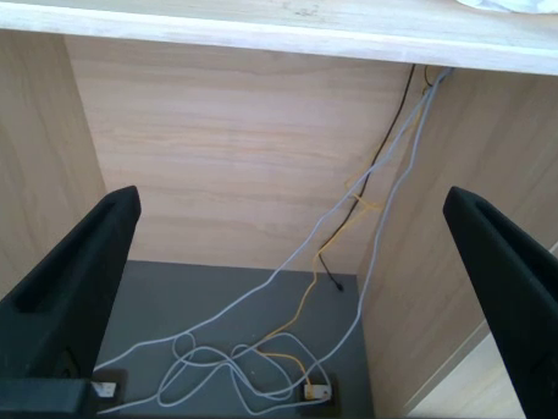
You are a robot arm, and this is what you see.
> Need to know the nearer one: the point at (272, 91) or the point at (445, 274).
The point at (445, 274)
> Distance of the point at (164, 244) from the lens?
48.2 inches
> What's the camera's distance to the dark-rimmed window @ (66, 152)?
I don't see any dark-rimmed window in this image.
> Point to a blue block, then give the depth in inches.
I can't find the blue block in this picture.
